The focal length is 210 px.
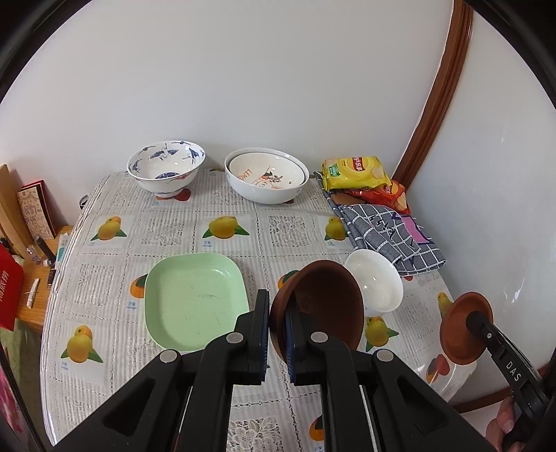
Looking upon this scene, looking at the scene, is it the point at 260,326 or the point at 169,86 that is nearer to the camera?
the point at 260,326

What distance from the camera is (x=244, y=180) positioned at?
50.4 cm

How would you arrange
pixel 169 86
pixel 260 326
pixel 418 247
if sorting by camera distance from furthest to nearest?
pixel 418 247, pixel 169 86, pixel 260 326

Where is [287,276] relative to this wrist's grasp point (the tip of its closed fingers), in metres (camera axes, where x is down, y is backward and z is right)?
(0.024, -0.236, 0.023)

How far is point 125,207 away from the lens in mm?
389

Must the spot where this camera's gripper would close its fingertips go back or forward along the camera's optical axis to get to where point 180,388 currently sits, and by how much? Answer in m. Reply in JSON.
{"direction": "back", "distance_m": 0.074}

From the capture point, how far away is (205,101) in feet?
1.366

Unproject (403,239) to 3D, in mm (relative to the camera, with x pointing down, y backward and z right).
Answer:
(-6, -463, 322)

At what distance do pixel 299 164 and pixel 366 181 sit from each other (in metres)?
0.181

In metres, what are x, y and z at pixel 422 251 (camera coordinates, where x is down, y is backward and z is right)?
(0.023, -0.449, 0.375)

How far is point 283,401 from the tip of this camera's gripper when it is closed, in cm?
20.4

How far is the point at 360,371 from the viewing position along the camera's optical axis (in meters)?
0.062

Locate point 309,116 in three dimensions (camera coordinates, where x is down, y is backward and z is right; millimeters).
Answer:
(-339, -501, 93)

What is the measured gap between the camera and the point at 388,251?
1.217 feet

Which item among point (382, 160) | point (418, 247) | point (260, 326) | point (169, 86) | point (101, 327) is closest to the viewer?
point (260, 326)

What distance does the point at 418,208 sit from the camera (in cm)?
64.5

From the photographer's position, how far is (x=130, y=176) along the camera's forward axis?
0.457 m

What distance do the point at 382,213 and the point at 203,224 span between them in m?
0.415

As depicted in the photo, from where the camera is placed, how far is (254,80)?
40.3 centimetres

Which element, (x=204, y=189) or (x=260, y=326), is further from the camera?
(x=204, y=189)

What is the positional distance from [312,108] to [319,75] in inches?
3.91

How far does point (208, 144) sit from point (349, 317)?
0.535 meters

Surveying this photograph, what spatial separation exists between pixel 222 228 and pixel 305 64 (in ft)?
1.464

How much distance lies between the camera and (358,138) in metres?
0.574

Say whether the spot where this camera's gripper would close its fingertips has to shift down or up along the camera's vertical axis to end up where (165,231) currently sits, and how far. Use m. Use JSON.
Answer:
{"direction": "up", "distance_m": 0.054}

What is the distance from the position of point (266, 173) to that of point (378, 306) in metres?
0.415
